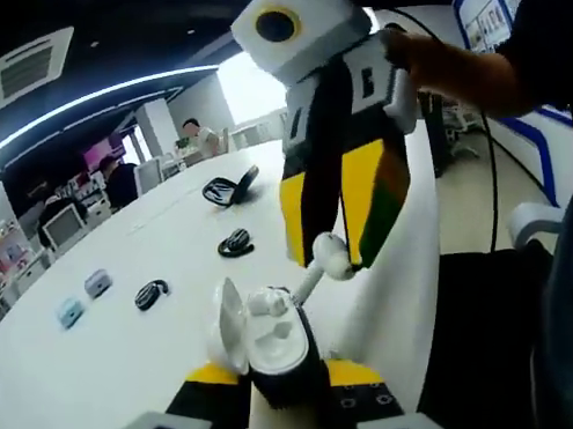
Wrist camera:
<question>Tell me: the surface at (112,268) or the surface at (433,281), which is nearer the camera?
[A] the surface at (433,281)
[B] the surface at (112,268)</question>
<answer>[A] the surface at (433,281)</answer>
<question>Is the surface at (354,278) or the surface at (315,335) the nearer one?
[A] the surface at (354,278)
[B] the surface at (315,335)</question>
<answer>[B] the surface at (315,335)</answer>
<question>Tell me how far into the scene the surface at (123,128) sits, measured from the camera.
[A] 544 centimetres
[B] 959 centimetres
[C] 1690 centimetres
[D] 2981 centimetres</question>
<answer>[A] 544 centimetres</answer>
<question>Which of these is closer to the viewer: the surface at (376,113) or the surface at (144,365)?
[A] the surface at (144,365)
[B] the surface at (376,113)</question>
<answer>[B] the surface at (376,113)</answer>
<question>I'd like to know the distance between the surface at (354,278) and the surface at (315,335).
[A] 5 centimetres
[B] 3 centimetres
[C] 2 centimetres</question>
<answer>[A] 5 centimetres</answer>
